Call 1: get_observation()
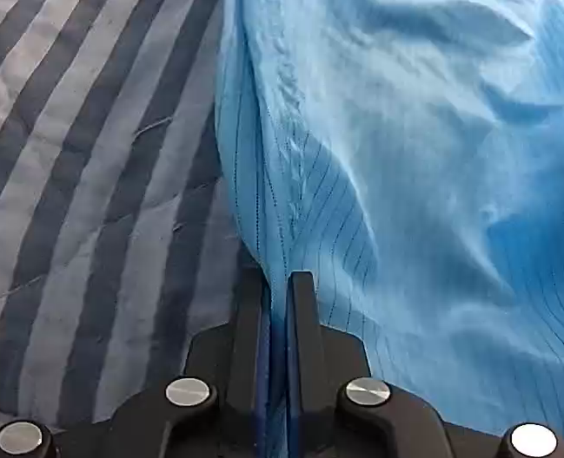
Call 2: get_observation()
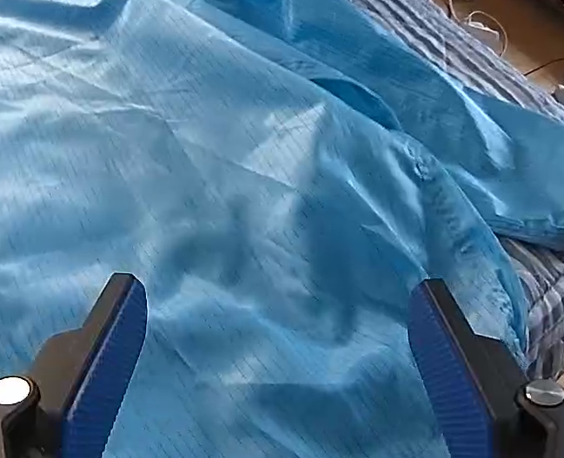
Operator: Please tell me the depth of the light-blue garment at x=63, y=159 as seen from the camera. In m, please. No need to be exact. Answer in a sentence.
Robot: That's 0.31 m.
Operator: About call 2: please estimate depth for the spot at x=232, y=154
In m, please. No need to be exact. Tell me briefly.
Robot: Roughly 0.33 m.
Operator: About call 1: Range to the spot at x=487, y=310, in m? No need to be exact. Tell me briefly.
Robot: Maybe 0.17 m.
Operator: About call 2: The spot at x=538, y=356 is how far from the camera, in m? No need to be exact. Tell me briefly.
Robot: Maybe 0.32 m.
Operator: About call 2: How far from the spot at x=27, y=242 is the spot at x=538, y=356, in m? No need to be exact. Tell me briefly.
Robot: Around 0.32 m.
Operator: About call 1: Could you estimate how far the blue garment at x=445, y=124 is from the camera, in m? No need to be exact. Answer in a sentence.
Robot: The camera is 0.20 m from the blue garment at x=445, y=124.
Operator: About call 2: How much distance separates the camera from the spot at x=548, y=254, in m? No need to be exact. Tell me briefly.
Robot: Somewhere near 0.35 m.
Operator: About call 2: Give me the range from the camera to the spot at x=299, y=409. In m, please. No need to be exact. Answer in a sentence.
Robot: That's 0.25 m.
